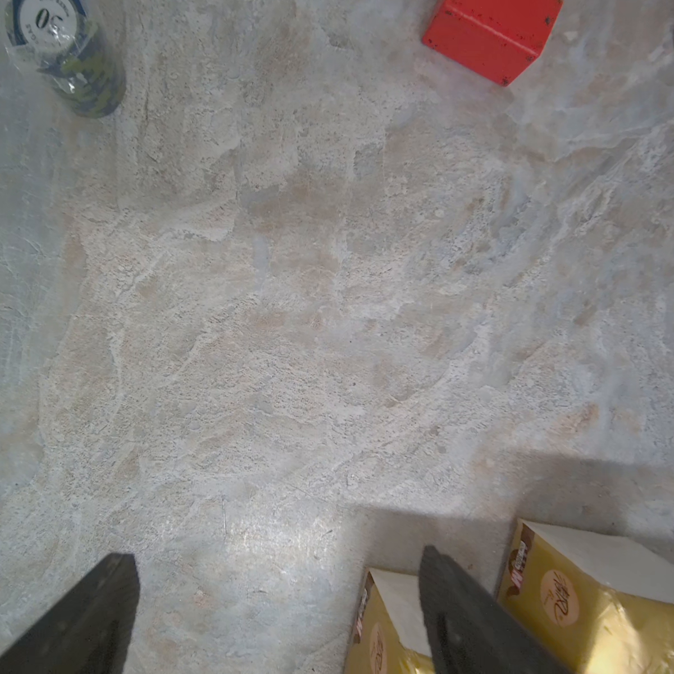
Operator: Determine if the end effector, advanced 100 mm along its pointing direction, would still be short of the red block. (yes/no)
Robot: yes
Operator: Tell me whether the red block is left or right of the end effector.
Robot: right
